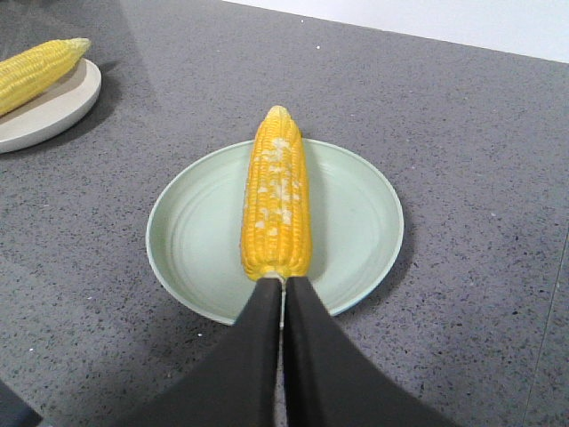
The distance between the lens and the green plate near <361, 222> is 0.335 meters.
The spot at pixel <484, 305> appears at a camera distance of 0.286 meters.
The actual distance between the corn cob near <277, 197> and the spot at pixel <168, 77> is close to 0.302 meters.
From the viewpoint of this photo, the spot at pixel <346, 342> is 0.085 meters away.
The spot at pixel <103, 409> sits 0.258 meters from the camera.
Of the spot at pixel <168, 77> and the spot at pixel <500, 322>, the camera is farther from the spot at pixel <168, 77>.
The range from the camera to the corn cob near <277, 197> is 0.303 meters.
